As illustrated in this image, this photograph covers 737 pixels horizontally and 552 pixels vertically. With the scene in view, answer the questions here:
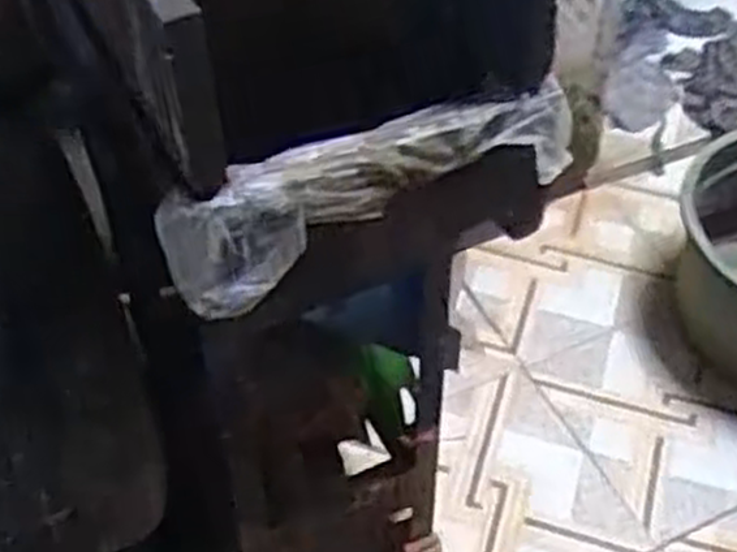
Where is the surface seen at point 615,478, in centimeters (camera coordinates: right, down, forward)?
(42.3, 34.7, 179.2)

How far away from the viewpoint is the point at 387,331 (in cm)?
125.2

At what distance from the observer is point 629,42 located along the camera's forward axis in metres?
2.544

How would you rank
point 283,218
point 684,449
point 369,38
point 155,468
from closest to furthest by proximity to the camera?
1. point 283,218
2. point 369,38
3. point 155,468
4. point 684,449

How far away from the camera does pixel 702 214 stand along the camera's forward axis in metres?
2.010

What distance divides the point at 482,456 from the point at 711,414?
16.93 inches

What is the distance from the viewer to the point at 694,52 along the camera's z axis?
2.475 m

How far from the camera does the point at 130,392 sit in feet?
3.720

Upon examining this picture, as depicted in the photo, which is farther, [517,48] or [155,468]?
[155,468]

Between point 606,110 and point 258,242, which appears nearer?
point 258,242

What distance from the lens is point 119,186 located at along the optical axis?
3.639ft

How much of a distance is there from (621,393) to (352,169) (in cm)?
110.4

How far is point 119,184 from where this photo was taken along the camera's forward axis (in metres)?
1.107

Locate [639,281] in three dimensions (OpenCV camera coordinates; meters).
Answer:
(0.535, 0.011, 2.059)

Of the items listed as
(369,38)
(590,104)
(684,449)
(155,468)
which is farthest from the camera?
(590,104)

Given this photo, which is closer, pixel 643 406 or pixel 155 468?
pixel 155 468

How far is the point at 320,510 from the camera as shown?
147.5 cm

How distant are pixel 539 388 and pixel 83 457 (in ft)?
3.280

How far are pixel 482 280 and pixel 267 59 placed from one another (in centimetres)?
104.6

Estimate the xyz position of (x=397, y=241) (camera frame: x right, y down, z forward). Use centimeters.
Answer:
(3.1, -3.6, 109.7)

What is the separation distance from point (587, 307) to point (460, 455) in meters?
0.447

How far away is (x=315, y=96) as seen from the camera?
109.9 cm

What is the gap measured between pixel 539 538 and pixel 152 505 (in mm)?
784
